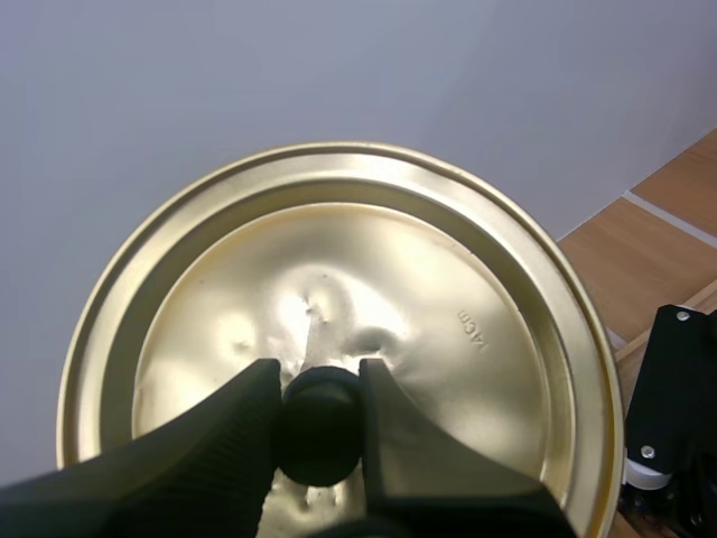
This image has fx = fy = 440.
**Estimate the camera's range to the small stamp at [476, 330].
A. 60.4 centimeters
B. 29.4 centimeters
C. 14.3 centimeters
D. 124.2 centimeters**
C.

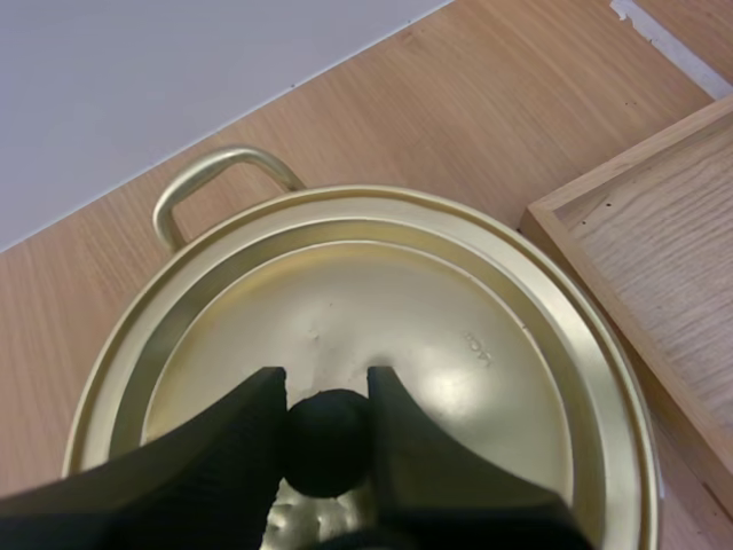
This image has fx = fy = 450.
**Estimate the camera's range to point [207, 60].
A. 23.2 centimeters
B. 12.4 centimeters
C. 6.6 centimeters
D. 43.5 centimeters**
A.

